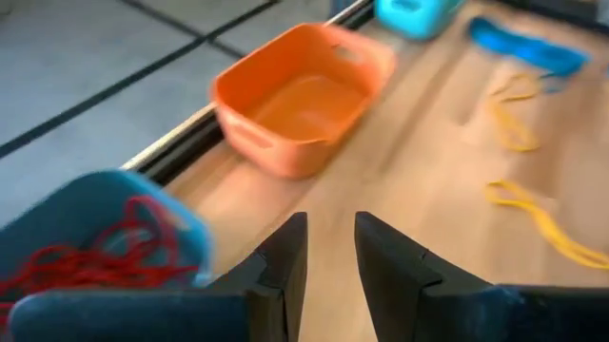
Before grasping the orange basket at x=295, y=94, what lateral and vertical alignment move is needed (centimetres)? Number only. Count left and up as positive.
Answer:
[2.3, 2.3]
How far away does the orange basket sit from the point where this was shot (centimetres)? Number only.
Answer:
32.1
